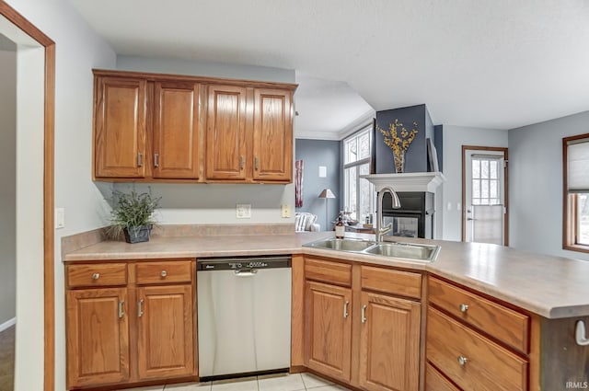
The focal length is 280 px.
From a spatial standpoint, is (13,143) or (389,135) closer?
(13,143)

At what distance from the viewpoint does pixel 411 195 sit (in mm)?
3418

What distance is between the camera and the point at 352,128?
5.64 meters

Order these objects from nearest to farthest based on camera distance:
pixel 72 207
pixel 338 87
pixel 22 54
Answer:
pixel 22 54, pixel 72 207, pixel 338 87

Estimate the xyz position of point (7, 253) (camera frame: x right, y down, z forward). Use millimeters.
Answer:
(-2712, 549, 2631)

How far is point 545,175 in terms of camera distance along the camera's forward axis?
13.8 ft

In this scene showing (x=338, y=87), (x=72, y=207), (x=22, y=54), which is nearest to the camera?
(x=22, y=54)

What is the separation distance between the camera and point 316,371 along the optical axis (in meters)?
1.90

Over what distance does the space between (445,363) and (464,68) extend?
7.87ft

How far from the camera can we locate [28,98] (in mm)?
1497

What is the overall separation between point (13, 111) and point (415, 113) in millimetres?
4277

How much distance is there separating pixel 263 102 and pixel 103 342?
199cm

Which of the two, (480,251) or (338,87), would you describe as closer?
(480,251)

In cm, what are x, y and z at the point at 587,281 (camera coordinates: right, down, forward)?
(130, 38, 123)

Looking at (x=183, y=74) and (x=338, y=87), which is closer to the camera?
(x=183, y=74)

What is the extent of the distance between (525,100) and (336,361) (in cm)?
366

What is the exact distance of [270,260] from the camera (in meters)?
1.88

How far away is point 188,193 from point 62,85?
112 centimetres

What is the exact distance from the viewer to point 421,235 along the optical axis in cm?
334

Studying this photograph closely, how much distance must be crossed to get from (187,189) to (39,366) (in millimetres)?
1435

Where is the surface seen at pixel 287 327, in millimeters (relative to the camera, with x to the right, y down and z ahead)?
(-47, 904, 1911)

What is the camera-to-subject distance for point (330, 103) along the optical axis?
13.8ft

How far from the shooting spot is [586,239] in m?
3.76
